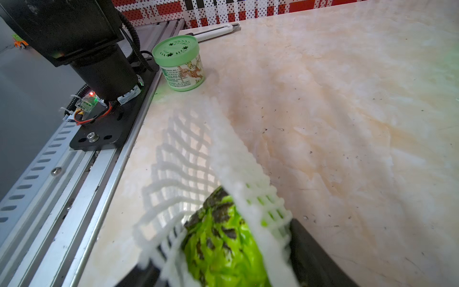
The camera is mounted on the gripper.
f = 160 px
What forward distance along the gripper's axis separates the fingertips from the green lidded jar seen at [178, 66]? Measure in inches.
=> 7.2 inches
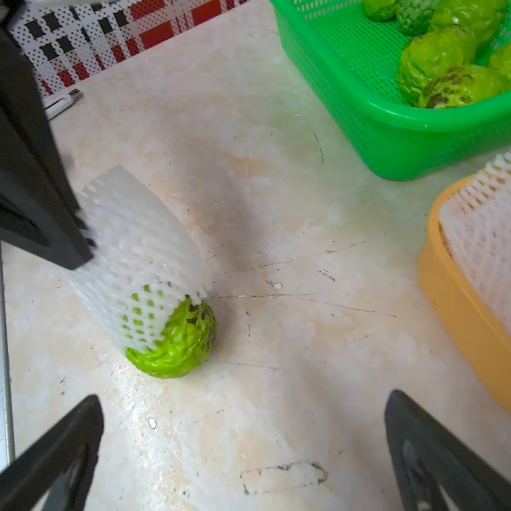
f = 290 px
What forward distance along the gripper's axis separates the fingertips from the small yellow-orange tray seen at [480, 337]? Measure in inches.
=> 2.9 inches
